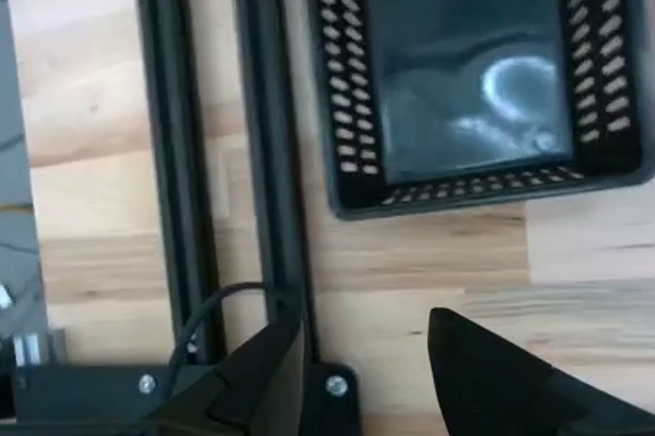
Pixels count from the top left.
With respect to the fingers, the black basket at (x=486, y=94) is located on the right.
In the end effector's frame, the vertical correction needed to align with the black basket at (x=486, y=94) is 4.9 cm up.
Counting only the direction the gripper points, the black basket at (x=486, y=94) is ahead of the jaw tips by 13.2 cm.
